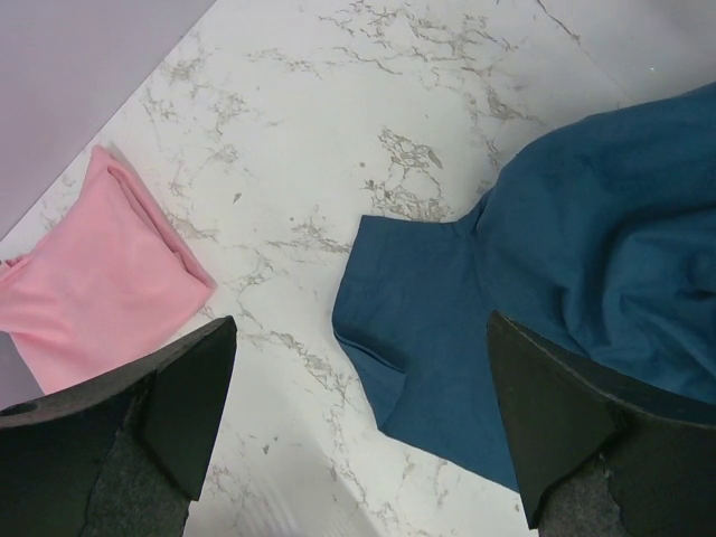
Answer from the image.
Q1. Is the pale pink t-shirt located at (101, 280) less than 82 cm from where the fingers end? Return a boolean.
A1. True

